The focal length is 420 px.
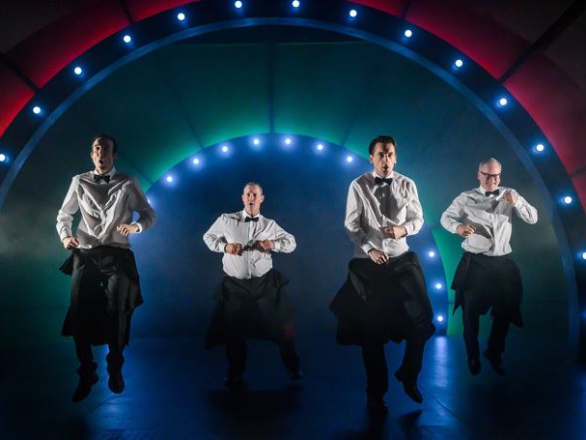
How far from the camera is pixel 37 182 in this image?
585cm

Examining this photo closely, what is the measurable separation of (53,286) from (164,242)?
5.32ft

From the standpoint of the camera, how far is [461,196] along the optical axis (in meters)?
4.73

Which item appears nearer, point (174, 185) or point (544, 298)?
point (544, 298)

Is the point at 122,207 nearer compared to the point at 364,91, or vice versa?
the point at 122,207

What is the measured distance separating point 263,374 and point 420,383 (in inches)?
62.3

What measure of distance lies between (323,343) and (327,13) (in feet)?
14.0

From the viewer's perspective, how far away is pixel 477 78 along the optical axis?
4.62 metres

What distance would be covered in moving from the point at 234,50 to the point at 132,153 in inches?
85.3

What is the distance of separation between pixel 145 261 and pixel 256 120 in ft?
9.23

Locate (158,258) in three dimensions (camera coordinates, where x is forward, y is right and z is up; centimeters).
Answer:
(665, -209, -60)

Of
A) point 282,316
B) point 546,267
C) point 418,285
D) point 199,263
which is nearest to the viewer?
point 418,285

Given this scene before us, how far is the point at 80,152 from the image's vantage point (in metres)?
6.12

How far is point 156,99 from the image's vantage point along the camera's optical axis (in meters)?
6.30

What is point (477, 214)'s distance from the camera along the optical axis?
4571 millimetres

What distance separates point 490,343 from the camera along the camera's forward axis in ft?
14.2

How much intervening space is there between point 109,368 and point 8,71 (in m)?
3.29

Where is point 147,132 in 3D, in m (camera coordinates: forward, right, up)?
(6.46, -2.20, 1.33)

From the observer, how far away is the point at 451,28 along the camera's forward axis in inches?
190

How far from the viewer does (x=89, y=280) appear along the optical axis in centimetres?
359

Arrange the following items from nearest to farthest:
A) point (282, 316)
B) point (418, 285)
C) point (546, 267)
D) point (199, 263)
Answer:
point (418, 285)
point (282, 316)
point (546, 267)
point (199, 263)

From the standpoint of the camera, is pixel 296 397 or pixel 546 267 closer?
pixel 296 397

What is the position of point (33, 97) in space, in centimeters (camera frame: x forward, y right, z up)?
(454, -274, 129)
